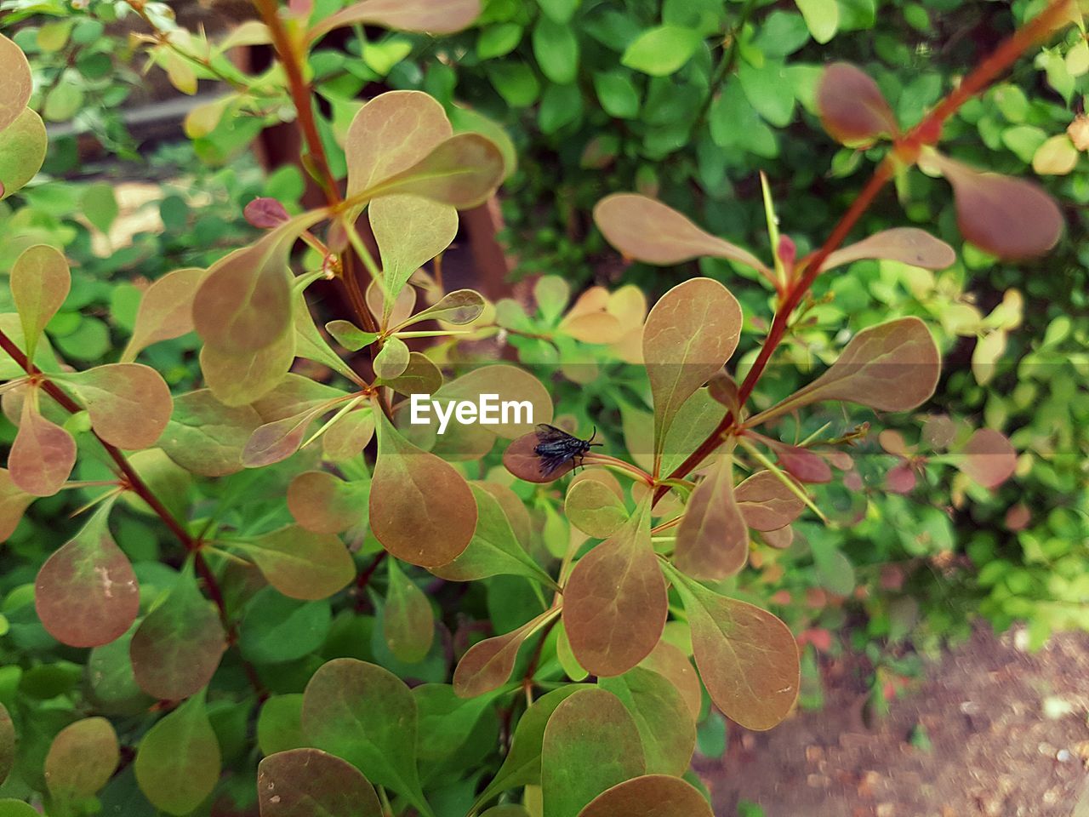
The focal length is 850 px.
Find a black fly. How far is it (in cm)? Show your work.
Position in the image: (560, 447)
Edge pixels: (533, 450), (602, 443)
Apparent size = √((602 - 533)² + (450 - 443)²) = 69 px
Real size ≈ 1.0 cm
Depth = focal length × real size / apparent size = 850 × 1.0 / 69 = 12.3 cm
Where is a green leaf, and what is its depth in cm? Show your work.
Position in the image: (615, 599)
Edge pixels: (600, 673), (644, 501)
Apparent size = √((644 - 600)² + (673 - 501)²) = 178 px
Real size ≈ 2.4 cm
Depth = focal length × real size / apparent size = 850 × 2.4 / 178 = 11.5 cm
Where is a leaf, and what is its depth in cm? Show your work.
Position in the image: (874, 372)
Edge pixels: (749, 419), (937, 347)
Apparent size = √((937 - 749)² + (419 - 347)²) = 201 px
Real size ≈ 2.6 cm
Depth = focal length × real size / apparent size = 850 × 2.6 / 201 = 11.0 cm
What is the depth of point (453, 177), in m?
0.094
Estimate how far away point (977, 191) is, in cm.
9.3
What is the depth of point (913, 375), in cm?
11.0
